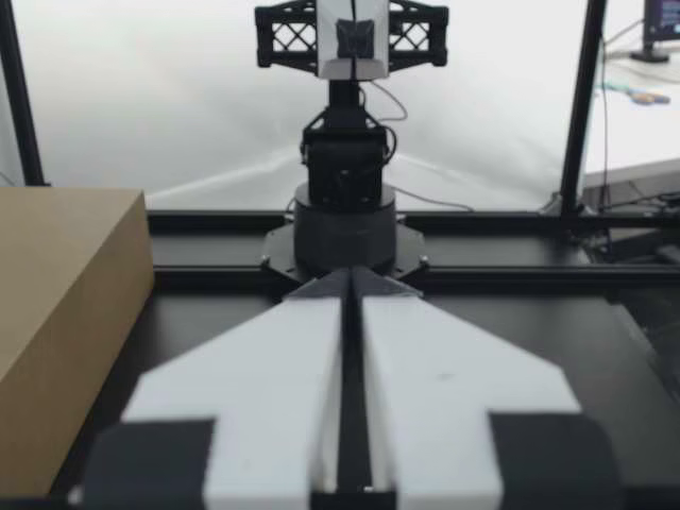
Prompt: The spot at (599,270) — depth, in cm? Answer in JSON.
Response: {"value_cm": 79.3}

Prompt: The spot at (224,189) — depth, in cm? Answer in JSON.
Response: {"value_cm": 100.3}

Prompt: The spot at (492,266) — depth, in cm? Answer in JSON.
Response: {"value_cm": 80.1}

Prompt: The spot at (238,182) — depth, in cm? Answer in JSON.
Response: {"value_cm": 100.4}

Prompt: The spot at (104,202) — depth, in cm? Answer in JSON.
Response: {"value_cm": 70.1}

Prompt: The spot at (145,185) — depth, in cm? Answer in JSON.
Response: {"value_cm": 97.0}

